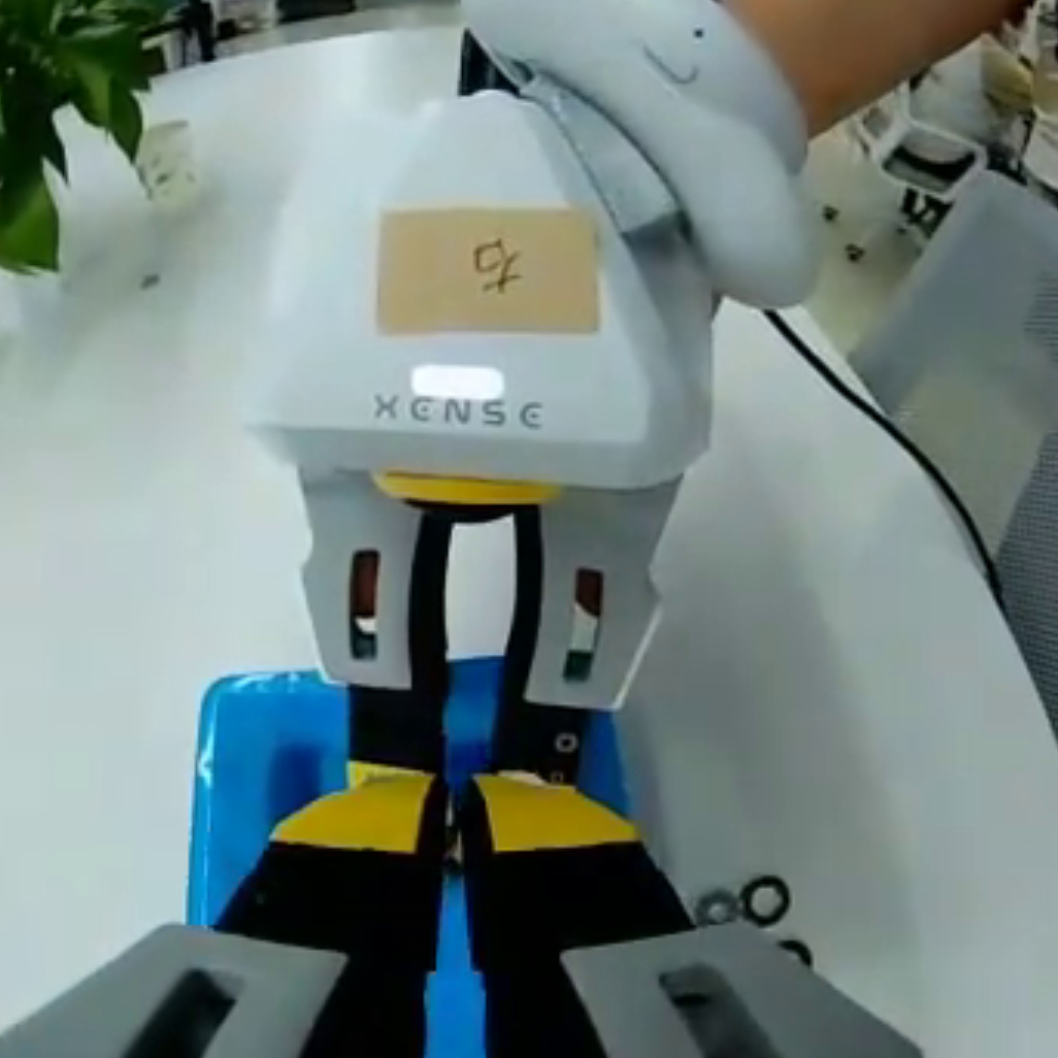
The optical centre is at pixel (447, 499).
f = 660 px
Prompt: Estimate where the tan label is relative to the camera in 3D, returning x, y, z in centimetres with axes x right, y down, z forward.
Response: (0.7, -2.5, 7.4)

